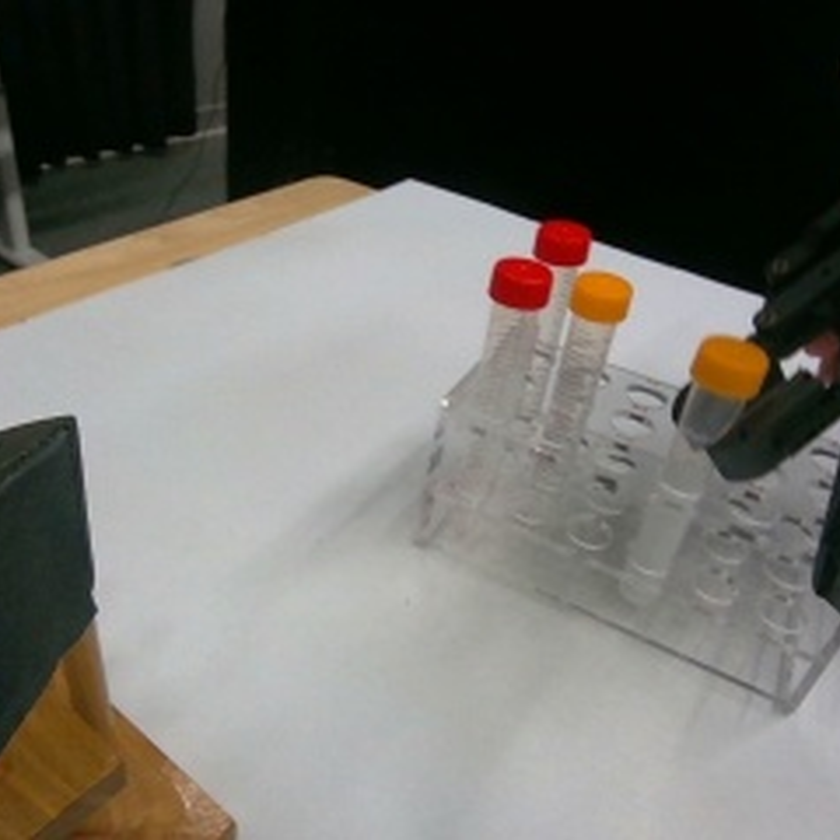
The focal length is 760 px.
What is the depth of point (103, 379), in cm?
40.0
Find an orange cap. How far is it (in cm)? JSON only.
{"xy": [729, 369], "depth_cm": 23.0}
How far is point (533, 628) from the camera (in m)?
0.294
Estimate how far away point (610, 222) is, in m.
1.131
